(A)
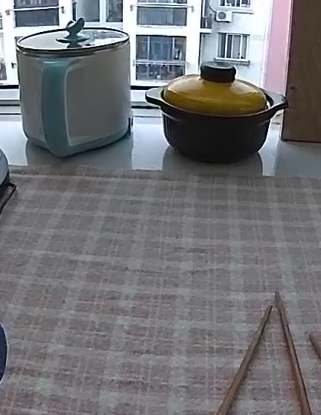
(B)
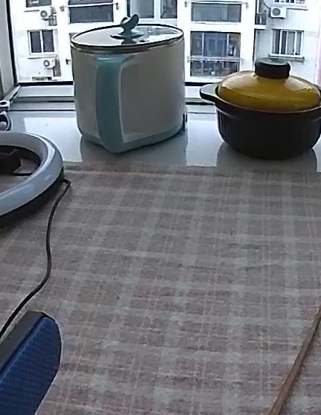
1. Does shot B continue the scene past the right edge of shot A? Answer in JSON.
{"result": "no"}
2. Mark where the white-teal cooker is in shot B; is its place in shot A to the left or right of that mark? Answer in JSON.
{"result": "left"}
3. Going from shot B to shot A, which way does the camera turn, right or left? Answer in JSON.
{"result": "right"}
